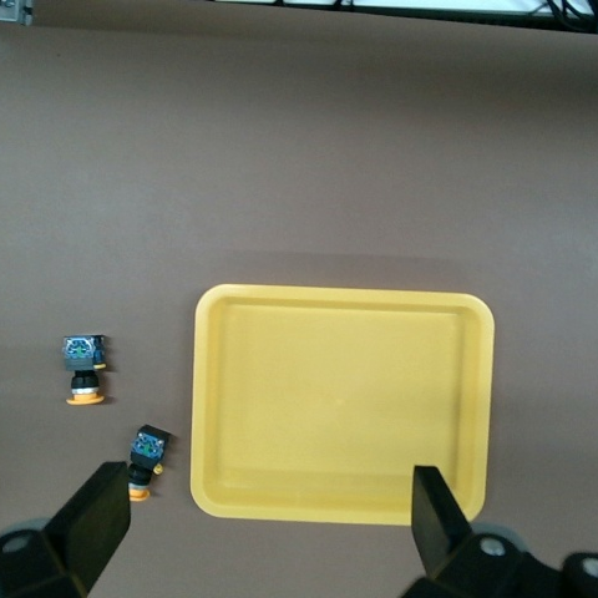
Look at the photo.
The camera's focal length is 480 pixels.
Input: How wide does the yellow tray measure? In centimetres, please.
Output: roughly 33.3 centimeters
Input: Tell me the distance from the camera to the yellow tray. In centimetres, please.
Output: roughly 56.8 centimeters
